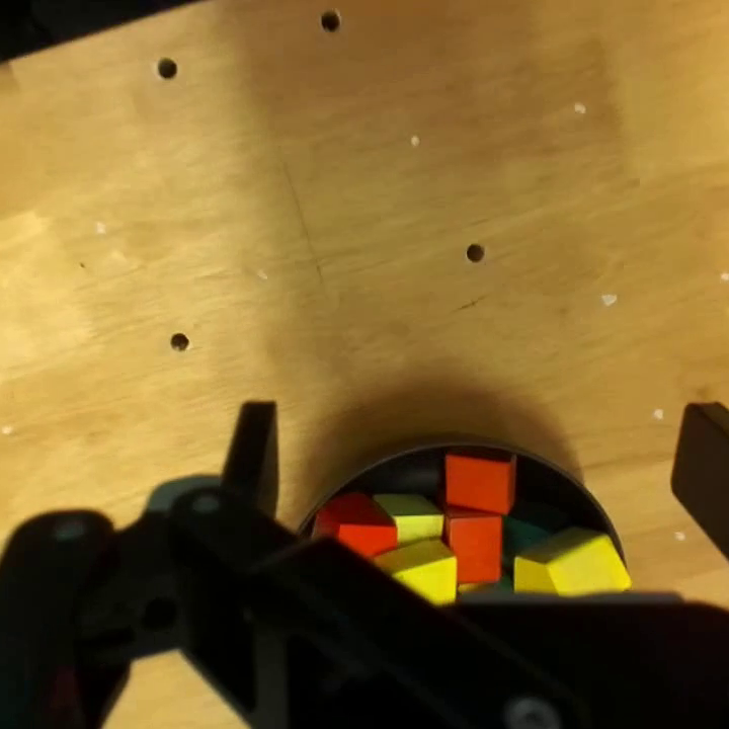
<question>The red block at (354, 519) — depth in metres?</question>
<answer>~0.376 metres.</answer>
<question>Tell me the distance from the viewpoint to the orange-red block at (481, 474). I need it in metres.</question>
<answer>~0.375 metres.</answer>
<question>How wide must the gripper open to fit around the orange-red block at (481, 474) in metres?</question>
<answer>~0.034 metres.</answer>
